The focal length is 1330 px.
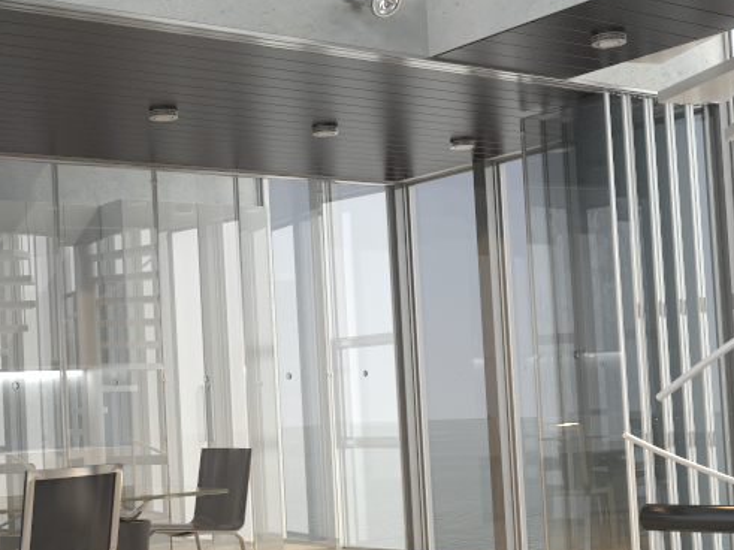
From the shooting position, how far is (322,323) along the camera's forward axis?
9106 millimetres

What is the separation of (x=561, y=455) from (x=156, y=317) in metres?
2.67

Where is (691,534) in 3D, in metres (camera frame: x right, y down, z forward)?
(1.72, 1.38, 7.15)

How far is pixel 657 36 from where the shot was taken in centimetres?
612

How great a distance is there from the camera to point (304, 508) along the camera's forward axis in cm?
887

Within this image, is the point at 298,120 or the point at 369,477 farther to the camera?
the point at 369,477

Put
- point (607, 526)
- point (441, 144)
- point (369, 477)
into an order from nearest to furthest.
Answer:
1. point (607, 526)
2. point (441, 144)
3. point (369, 477)

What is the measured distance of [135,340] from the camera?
8.17 m

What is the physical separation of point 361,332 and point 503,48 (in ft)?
11.7

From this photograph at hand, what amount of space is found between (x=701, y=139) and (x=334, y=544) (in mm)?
3589

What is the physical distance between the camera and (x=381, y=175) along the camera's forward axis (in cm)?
933

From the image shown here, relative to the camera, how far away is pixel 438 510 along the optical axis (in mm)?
9417

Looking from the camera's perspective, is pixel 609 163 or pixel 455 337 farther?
pixel 455 337

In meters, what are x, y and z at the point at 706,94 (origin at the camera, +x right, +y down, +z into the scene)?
(1.65, -0.87, 6.67)

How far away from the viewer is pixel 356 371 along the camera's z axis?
9.28 metres

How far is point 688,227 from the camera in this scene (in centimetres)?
743

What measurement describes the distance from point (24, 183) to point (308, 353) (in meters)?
2.31

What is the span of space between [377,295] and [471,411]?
1.08 m

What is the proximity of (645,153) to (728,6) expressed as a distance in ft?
5.21

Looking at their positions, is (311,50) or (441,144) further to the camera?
(441,144)

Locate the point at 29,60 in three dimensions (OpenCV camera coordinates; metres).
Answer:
(-1.48, -0.94, 5.76)

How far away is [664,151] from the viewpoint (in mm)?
7355

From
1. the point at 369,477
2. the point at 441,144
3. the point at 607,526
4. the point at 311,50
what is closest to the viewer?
the point at 311,50
